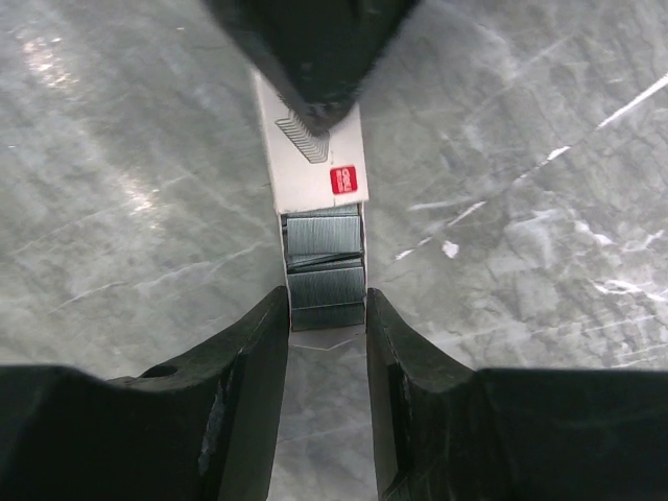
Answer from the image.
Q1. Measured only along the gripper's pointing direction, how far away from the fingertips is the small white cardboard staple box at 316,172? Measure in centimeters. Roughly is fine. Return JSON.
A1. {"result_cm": 2}

